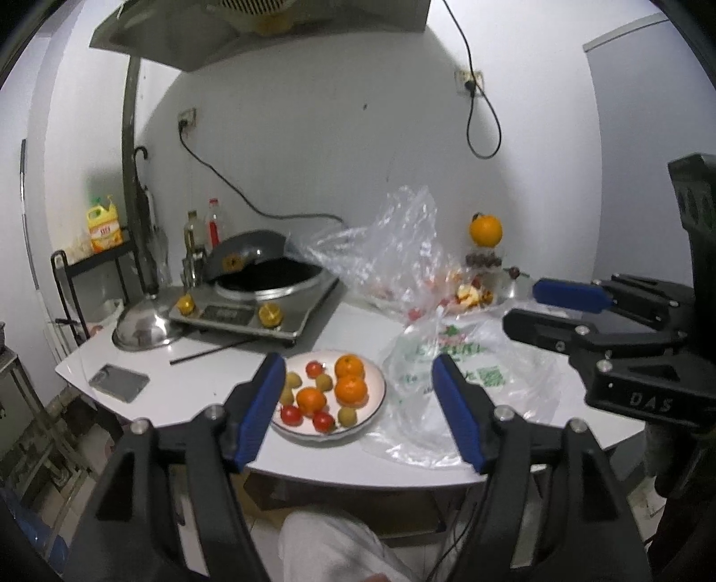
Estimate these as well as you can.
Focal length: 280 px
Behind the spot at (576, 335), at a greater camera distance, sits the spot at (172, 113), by 645 millimeters.
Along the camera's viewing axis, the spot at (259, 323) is 456 millimeters out.
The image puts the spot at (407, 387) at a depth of 386 millimeters.
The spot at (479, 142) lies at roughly 693 millimeters from the camera.
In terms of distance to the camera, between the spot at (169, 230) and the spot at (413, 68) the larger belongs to the spot at (169, 230).
